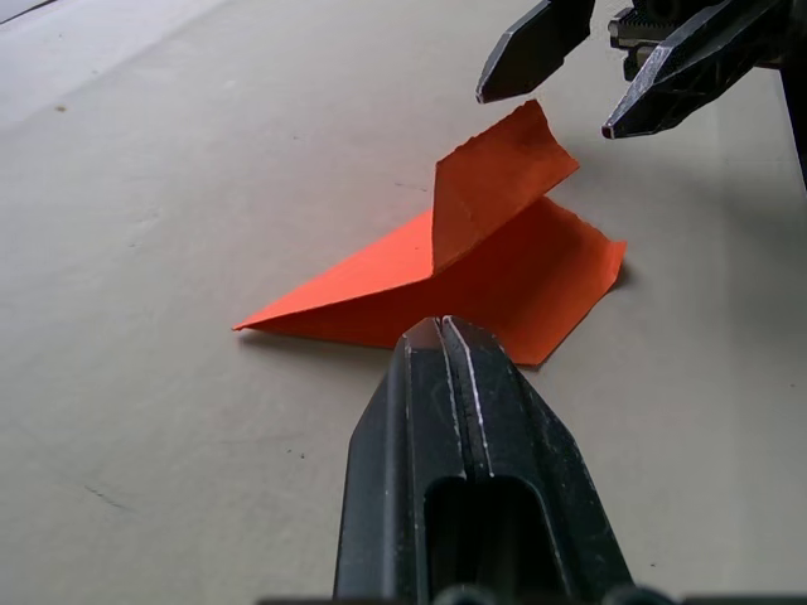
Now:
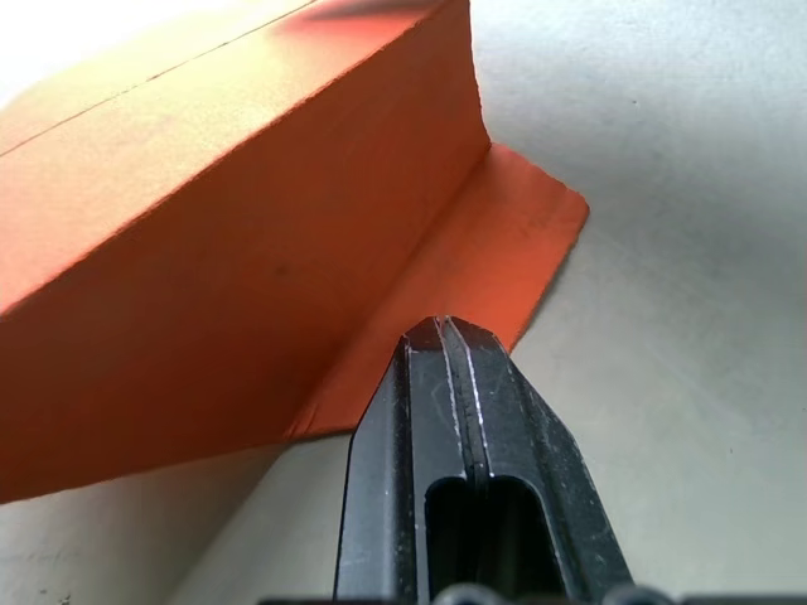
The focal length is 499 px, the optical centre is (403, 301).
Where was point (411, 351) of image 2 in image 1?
on the gripper
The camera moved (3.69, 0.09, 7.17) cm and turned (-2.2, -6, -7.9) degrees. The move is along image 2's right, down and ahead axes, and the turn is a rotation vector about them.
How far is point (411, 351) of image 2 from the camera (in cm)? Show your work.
Match in image 1: it moves with the camera, so can't triangulate
Depth ≈ 7.8 cm
